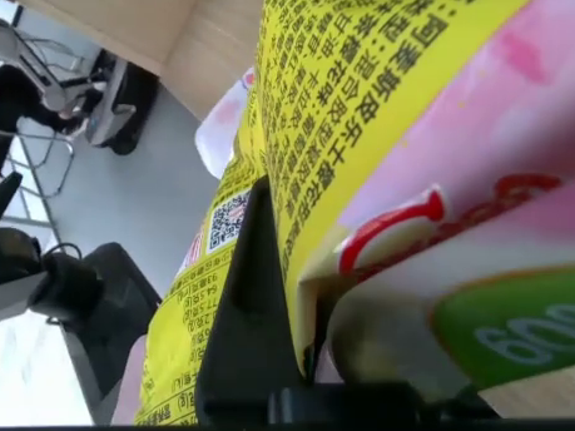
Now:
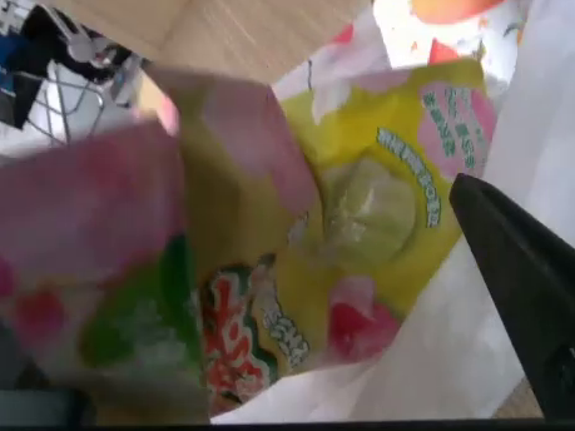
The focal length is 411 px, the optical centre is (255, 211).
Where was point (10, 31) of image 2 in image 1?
out of view
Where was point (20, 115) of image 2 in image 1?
out of view
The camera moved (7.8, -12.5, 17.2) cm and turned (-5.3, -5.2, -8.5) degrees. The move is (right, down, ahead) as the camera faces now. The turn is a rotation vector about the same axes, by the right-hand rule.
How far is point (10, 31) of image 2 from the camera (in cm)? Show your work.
In image 1: out of view, so can't triangulate
Depth: about 200.3 cm
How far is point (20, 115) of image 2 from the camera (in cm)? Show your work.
In image 1: out of view, so can't triangulate
Depth: about 236.9 cm
